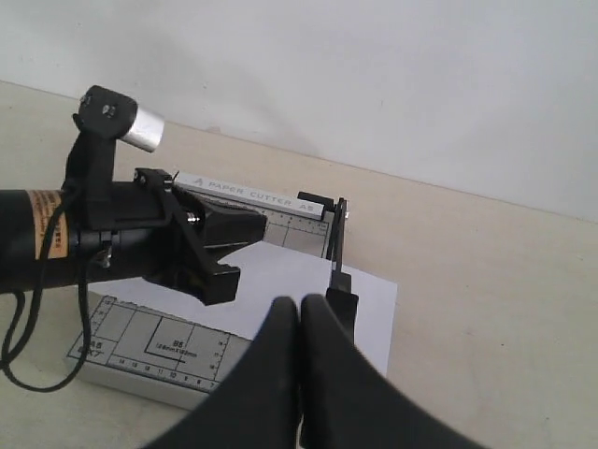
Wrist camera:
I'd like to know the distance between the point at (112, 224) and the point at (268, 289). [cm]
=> about 17.9 cm
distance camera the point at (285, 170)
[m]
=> about 0.599 m
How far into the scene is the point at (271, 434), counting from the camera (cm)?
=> about 6.2 cm
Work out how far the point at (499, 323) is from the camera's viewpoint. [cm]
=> about 45.7 cm
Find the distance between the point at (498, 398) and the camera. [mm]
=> about 399 mm
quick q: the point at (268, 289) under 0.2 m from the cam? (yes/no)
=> no
